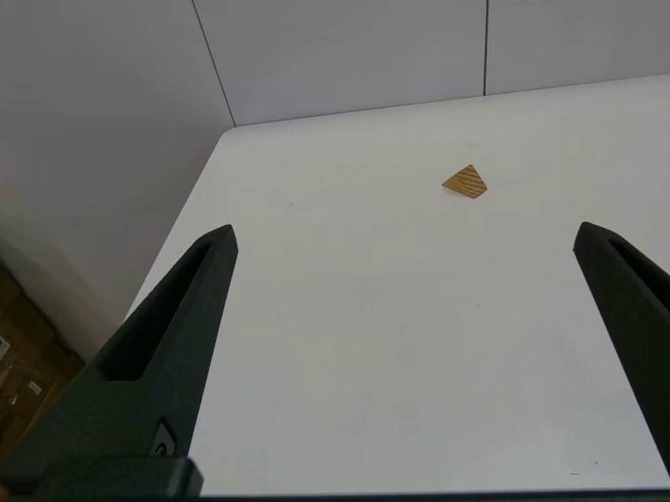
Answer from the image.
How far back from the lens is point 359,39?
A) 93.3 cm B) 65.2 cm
B
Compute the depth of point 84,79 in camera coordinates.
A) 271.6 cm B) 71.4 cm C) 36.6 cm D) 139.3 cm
B
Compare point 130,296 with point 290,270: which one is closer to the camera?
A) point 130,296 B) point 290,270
B
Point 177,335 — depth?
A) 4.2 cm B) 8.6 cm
B
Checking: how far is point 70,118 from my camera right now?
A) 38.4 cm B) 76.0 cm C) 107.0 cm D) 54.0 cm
B
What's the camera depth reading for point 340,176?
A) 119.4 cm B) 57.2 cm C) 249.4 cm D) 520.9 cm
B
